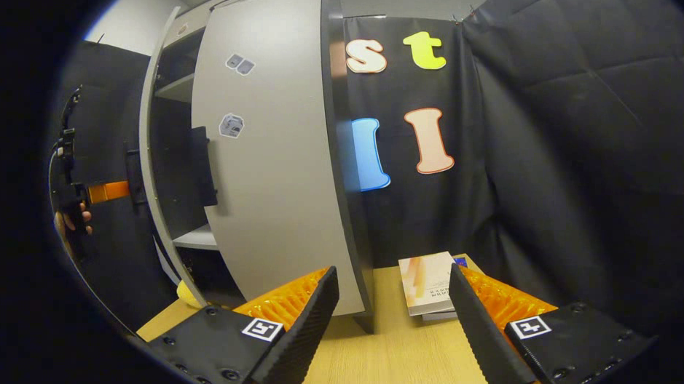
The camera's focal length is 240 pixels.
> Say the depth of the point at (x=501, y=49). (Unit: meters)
0.625
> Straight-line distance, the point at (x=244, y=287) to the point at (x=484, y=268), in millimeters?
1065
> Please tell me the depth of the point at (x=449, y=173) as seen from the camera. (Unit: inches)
36.0
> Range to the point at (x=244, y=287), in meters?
0.465
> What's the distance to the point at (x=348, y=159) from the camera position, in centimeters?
51.9
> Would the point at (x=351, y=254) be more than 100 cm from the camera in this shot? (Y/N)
N.
